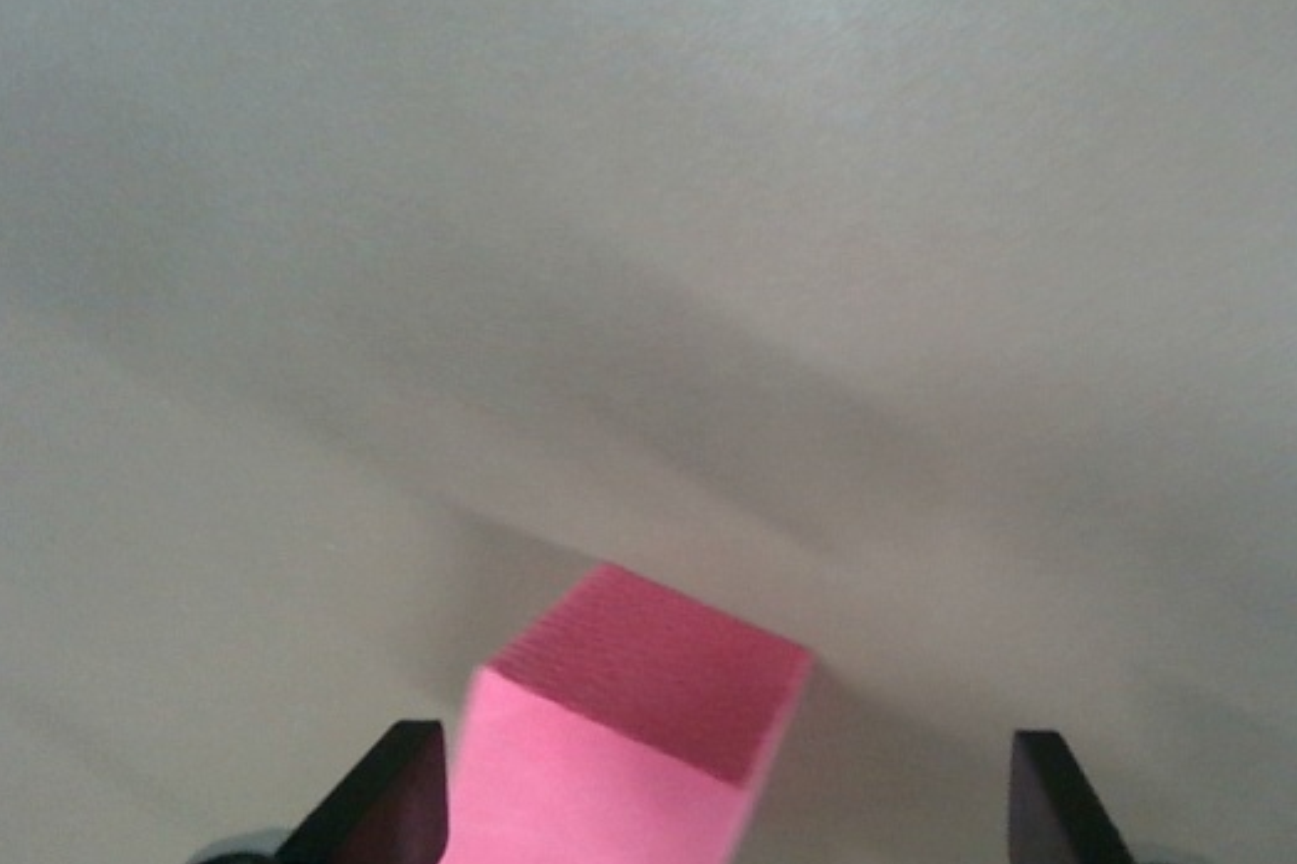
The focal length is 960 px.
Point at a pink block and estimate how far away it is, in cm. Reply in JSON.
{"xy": [624, 726], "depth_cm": 19.1}
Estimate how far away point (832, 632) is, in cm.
24.0
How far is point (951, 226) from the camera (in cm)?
21.1
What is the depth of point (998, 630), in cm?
23.1
